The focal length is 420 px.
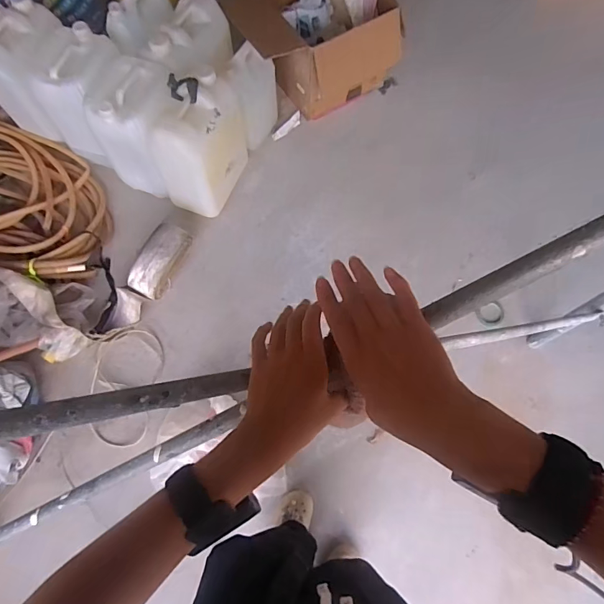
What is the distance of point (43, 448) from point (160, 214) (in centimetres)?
88.8

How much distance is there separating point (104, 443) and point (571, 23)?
8.766ft

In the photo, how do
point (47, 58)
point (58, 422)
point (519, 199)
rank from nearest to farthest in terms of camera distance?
point (58, 422)
point (47, 58)
point (519, 199)

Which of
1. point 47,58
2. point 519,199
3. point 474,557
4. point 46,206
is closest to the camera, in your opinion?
point 474,557

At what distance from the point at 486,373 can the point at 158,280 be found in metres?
1.208

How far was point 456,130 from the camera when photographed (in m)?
1.688

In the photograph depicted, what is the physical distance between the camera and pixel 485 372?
1538mm

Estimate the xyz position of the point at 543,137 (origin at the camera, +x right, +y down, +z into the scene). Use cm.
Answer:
(94.1, -63.9, 167.1)

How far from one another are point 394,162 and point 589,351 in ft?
3.180

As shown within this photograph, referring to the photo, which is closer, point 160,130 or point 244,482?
point 244,482

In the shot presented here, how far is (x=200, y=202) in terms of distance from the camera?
4.877ft

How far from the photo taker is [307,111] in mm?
1746

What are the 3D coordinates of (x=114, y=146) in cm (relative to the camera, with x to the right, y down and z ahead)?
(-61.5, -50.9, 140.2)

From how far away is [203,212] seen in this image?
4.988 feet

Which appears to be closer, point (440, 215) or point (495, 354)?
point (495, 354)

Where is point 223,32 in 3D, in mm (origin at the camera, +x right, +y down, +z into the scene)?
(-262, -898, 1441)

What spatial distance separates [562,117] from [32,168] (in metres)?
2.025

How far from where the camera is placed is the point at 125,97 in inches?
51.61

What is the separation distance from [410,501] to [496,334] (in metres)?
0.796

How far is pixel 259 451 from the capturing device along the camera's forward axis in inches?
12.75

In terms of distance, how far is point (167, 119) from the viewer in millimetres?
1253

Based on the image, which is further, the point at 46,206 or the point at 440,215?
the point at 440,215

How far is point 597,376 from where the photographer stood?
144.1 centimetres
